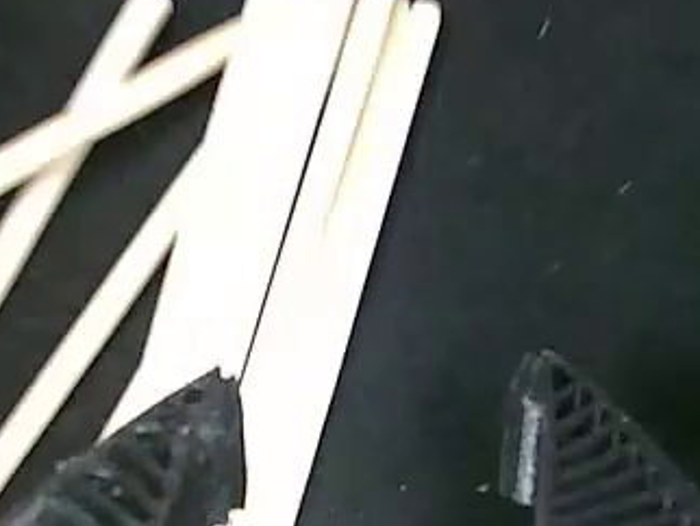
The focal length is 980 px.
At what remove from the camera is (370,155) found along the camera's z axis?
18.2 centimetres

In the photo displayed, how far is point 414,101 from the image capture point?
18.1 centimetres

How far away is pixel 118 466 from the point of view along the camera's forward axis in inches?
4.47

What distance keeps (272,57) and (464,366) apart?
0.067m

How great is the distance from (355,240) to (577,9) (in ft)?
0.192

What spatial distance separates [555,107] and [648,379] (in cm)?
5.4

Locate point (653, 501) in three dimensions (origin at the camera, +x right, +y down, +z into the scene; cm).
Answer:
(3.2, 2.5, 10.7)

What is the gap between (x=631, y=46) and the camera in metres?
0.184

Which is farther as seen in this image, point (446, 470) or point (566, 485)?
point (446, 470)

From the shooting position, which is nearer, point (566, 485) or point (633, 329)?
point (566, 485)

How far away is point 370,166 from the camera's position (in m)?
0.182

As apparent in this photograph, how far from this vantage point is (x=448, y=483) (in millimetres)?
187

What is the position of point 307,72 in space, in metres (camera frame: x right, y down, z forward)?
(-0.008, -0.035, 0.180)

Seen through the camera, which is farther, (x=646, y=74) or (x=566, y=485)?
(x=646, y=74)

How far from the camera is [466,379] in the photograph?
0.186 m

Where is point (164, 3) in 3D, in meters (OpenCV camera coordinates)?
(-0.034, -0.047, 0.178)

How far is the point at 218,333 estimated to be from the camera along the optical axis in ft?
0.598

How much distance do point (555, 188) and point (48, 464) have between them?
10.8 centimetres

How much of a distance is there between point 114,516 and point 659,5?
0.444 ft

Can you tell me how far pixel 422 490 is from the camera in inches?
7.34
